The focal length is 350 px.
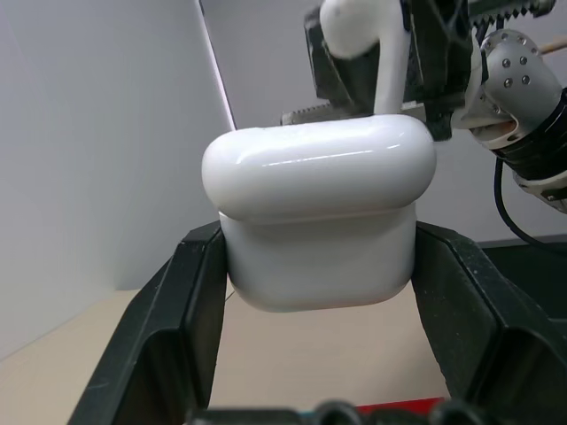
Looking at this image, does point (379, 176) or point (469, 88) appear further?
point (469, 88)

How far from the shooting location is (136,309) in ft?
0.21

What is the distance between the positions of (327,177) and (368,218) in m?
0.02

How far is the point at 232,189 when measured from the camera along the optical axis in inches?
2.83

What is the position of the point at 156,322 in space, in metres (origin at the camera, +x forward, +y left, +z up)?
(0.061, 0.023, -0.019)

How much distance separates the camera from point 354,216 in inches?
3.17

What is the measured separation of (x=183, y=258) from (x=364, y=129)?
46 millimetres

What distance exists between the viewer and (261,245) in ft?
0.27

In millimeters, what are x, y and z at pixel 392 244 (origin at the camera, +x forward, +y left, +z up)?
(83, -26, -7)

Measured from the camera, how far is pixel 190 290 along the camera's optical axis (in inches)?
2.57

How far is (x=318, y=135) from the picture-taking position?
7.3 centimetres

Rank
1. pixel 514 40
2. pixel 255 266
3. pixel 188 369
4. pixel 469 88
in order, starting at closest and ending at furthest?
pixel 188 369 → pixel 255 266 → pixel 469 88 → pixel 514 40

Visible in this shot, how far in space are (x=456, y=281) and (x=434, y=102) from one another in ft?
0.30

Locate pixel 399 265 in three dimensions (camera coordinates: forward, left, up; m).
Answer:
(0.085, -0.028, -0.013)

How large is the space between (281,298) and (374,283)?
0.077 feet

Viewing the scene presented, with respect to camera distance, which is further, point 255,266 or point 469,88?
point 469,88

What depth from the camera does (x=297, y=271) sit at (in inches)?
3.37

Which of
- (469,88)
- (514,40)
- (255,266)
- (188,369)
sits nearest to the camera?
(188,369)

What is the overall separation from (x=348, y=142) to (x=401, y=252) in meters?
0.03

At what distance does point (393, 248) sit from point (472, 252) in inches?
0.68

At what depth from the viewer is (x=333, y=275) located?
8.6 centimetres

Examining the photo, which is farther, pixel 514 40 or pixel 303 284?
pixel 514 40

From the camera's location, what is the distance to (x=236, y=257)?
0.09 meters
